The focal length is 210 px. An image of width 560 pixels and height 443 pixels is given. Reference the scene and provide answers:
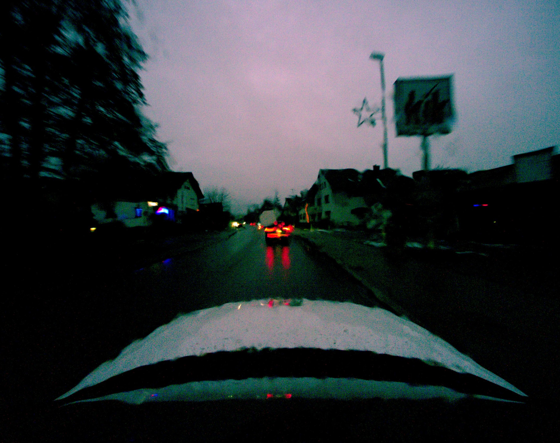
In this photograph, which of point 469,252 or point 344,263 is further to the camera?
point 469,252

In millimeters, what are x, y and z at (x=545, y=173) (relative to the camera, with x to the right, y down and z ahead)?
(12916, -2268, 10344)

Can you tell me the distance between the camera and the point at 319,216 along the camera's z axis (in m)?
43.5

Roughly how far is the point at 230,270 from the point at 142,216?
19.5 metres

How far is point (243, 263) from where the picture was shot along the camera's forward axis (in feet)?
25.3

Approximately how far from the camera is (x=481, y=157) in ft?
42.3

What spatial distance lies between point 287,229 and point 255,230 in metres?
24.1

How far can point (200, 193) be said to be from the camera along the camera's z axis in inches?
1773

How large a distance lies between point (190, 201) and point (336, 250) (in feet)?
124

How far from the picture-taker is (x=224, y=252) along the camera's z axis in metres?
11.0

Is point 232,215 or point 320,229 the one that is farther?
point 232,215

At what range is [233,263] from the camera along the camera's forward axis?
8014 millimetres

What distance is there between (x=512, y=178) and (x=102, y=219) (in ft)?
126

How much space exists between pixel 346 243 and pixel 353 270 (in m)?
6.50

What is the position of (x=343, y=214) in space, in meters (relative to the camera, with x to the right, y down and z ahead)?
(9.98, -1.01, 35.33)

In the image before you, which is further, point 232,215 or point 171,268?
point 232,215

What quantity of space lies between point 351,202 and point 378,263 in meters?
30.2

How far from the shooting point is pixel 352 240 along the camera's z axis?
45.8ft

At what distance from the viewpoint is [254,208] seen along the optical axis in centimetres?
3913

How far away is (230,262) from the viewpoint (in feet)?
26.5

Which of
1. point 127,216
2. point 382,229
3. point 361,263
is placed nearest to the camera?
point 361,263

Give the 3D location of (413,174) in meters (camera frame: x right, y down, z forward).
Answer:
(16.54, -5.81, 26.78)

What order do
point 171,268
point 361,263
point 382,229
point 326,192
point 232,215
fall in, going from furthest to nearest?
point 232,215
point 326,192
point 382,229
point 171,268
point 361,263
